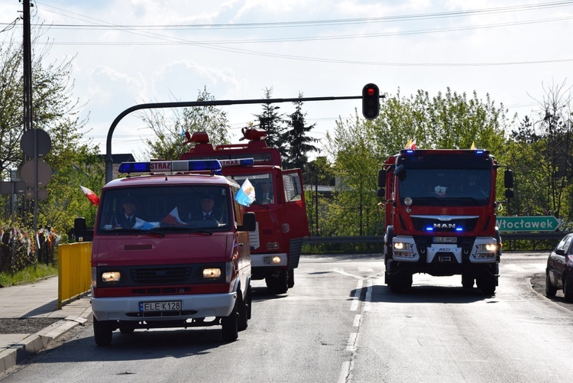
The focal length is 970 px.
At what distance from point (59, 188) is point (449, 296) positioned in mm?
18955

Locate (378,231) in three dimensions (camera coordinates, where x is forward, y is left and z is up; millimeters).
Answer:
(56375, -5354, -2310)

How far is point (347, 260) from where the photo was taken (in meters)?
38.9

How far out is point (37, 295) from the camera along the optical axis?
1878 cm

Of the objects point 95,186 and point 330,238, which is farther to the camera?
point 95,186

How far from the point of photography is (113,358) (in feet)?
37.0

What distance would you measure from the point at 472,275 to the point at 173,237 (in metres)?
11.8

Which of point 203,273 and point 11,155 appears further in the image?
point 11,155

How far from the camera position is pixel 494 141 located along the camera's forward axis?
208ft

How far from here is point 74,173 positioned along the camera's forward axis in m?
56.5

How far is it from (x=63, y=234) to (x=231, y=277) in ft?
64.2

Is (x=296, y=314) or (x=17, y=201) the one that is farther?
(x=17, y=201)

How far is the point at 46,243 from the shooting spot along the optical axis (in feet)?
91.5

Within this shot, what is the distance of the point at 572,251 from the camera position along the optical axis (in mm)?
19938

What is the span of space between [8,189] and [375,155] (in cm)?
4484

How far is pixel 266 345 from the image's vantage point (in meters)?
12.0

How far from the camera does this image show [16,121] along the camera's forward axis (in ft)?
99.6

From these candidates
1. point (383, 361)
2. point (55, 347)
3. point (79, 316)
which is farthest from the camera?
point (79, 316)

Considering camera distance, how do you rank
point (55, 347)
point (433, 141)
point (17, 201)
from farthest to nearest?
1. point (433, 141)
2. point (17, 201)
3. point (55, 347)

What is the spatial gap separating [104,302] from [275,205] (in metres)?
8.63

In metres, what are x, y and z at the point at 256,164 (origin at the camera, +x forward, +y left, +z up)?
(21.34, 0.66, 0.59)

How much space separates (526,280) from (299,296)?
8334 millimetres

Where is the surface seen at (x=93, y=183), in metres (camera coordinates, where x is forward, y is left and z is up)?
(71.81, 14.29, 0.57)
